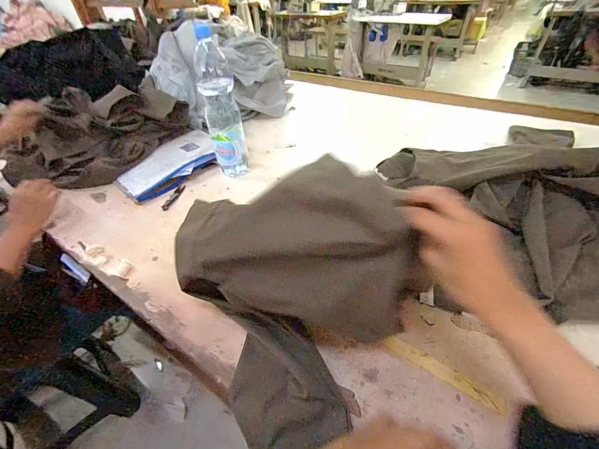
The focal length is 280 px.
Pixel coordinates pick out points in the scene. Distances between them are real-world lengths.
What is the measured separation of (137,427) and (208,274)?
0.960m

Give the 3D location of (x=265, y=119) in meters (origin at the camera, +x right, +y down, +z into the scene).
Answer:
(-0.127, -0.397, 1.055)

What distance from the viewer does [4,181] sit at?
0.791 m

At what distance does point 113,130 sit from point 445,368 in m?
0.984

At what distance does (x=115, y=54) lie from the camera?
3.498 ft

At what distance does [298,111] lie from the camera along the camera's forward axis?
1.107m

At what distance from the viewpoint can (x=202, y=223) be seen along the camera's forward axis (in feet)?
1.292

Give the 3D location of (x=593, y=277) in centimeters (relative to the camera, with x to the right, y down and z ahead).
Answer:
(46.7, 8.4, 44.6)

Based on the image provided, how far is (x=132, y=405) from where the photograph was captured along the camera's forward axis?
100.0 centimetres

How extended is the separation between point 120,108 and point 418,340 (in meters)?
0.971

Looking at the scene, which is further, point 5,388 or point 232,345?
point 5,388

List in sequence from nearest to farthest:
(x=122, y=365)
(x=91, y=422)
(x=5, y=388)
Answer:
(x=5, y=388) → (x=91, y=422) → (x=122, y=365)

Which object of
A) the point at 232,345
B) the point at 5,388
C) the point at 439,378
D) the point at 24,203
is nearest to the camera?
the point at 439,378

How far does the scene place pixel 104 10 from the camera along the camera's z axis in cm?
207.2

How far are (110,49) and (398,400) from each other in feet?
4.557

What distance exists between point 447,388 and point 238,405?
27.6 cm

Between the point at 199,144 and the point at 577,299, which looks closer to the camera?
the point at 577,299

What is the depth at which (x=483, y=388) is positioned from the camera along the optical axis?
0.364m

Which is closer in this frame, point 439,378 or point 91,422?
point 439,378

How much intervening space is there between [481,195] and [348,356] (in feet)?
1.421

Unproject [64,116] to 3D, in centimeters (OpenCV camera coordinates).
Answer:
(-68.2, -31.5, 81.2)

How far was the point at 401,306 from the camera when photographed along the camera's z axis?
447 mm

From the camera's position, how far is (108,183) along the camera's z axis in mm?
770
